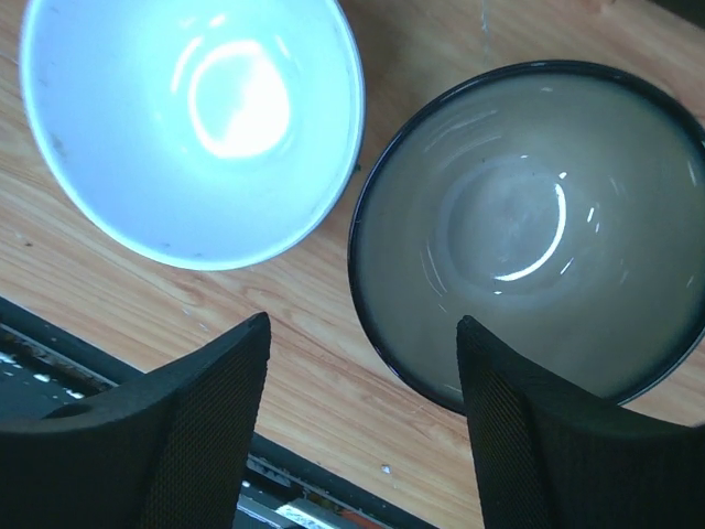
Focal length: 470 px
Q: Give the depth of point (13,260) relative to the camera. (Unit: mm) Leave out the unit.
A: 254
Q: Give the depth of point (325,391) relative to the camera. (Unit: mm) Leave out the unit.
A: 253
Q: Give the depth of point (300,386) relative to the camera. (Unit: mm) Leave out the unit.
A: 255
Q: Give the depth of point (651,291) relative to the camera. (Unit: mm) Leave out the unit.
A: 159
Q: Give the depth of point (3,44) relative to the camera. (Unit: mm) Leave out the unit.
A: 220
Q: Give the depth of point (588,133) relative to the camera. (Unit: mm) Leave out the unit.
A: 152
Q: how far is point (383,298) from point (588,133) in real life
(Unit: mm) Leave out the unit.
A: 89
